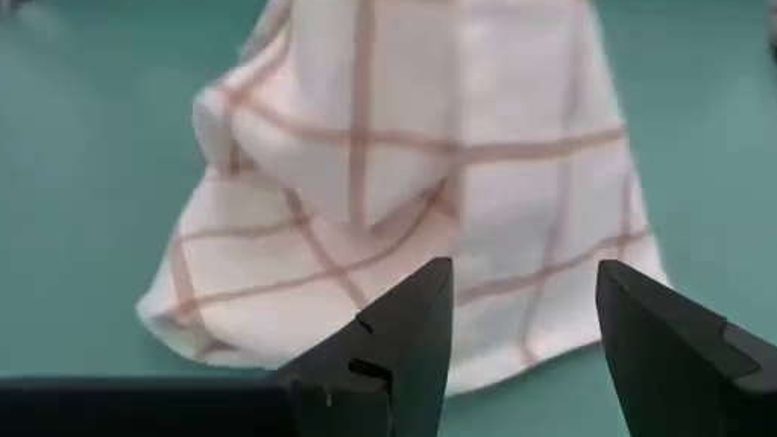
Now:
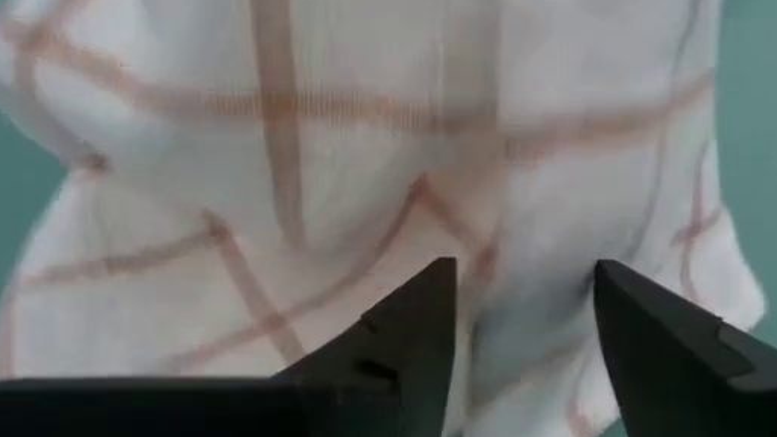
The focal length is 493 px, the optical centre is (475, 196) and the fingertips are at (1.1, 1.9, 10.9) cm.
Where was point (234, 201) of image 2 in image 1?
[325, 195]
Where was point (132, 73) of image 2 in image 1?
[288, 116]
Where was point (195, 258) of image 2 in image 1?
[286, 235]
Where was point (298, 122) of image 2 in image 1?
[368, 148]
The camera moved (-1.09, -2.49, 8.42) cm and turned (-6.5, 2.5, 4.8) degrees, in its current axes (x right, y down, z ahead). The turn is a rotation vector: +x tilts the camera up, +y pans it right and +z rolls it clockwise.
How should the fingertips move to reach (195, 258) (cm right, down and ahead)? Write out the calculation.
In image 1: (286, 235)
Lens distortion: small
With the camera's turn undone = (286, 235) rotated by (6.5, -2.5, -4.8) degrees = (263, 196)
Disparity in x = 263 - 195 = 68 px
Pixels from centre = 263 - 475 = -212 px
Depth = (focal length * move right - pixels from centre * move ahead) / disparity = (493 * (-1.09) - (-212) * 8.42) / 68 = (-537.37 - (-1785.04)) / 68 = 1247.67 / 68 = 18.3 cm
Right of the camera = (x - centre x) * depth / focal length = (195 - 475) * 18.3 / 493 = -10.4 cm
Down from the camera = (y - centre y) * depth / focal length = (258 - 196) * 18.3 / 493 = 2.3 cm
Offset = (right, down, depth) - fingertips = (-10.4, 2.3, 18.3) - (1.1, 1.9, 10.9) = (-11.5, 0.4, 7.4) cm
Between the fingers? no
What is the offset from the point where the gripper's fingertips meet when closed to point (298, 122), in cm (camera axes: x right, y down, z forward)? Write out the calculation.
In image 1: (368, 148)
Lens distortion: small
With the camera's turn undone = (368, 148) rotated by (6.5, -2.5, -4.8) degrees = (337, 100)
Disparity in x = 337 - 298 = 39 px
Pixels from centre = 337 - 475 = -138 px
Depth = (focal length * move right - pixels from centre * move ahead) / disparity = (493 * (-1.09) - (-138) * 8.42) / 39 = (-537.37 - (-1161.96)) / 39 = 624.59 / 39 = 16.0 cm
Right of the camera = (x - centre x) * depth / focal length = (298 - 475) * 16.0 / 493 = -5.7 cm
Down from the camera = (y - centre y) * depth / focal length = (122 - 196) * 16.0 / 493 = -2.4 cm
Offset = (right, down, depth) - fingertips = (-5.7, -2.4, 16.0) - (1.1, 1.9, 10.9) = (-6.8, -4.3, 5.1) cm
Between the fingers? no
